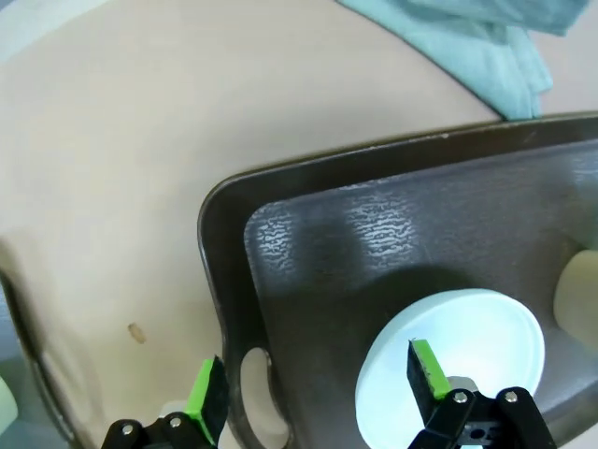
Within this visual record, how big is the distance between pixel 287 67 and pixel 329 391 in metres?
0.209

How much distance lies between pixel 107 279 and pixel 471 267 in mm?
240

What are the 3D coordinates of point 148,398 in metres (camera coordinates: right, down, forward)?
(-0.104, 0.120, 0.207)

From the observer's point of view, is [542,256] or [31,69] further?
[542,256]

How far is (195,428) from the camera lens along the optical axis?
0.320ft

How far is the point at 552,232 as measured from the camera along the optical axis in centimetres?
21.5

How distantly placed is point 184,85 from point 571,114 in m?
0.290

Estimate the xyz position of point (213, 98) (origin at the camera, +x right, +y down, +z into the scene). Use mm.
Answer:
(-47, -78, 184)

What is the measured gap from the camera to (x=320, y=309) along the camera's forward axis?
204 millimetres

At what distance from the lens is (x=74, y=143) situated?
0.585ft

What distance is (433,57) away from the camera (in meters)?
0.192

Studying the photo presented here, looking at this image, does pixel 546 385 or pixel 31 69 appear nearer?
pixel 31 69

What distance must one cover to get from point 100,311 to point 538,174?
0.329 metres

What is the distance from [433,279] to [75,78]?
0.269 m

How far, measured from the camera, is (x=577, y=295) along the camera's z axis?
0.193 meters

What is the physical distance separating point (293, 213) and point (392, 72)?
11.0cm

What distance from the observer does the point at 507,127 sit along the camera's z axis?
0.616 feet

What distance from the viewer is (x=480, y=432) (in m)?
0.081

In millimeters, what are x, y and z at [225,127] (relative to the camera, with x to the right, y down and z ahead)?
(-39, -60, 187)

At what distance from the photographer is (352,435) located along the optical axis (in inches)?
8.57
